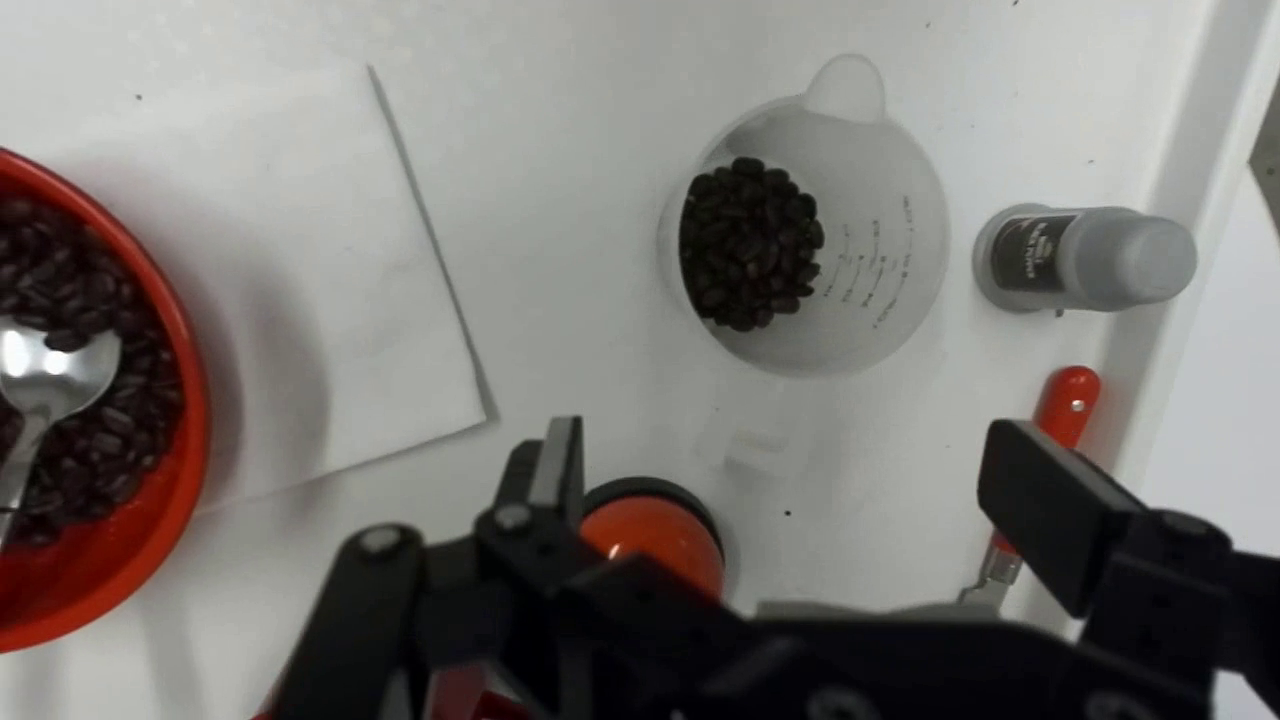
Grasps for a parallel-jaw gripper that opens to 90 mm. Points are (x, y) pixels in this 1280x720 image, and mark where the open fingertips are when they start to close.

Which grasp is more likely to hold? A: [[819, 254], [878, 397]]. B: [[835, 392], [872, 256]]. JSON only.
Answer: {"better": "A", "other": "slips"}

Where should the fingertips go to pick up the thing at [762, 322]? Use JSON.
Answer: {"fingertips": [[800, 165], [857, 380]]}

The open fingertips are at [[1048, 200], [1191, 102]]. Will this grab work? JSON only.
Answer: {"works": false, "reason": "slips"}

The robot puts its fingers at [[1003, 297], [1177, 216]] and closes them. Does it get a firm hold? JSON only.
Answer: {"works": true}

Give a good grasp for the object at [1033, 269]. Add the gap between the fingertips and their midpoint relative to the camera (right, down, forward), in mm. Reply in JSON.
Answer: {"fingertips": [[1075, 338], [1098, 177]], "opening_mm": 60, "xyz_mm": [168, -39, 278]}

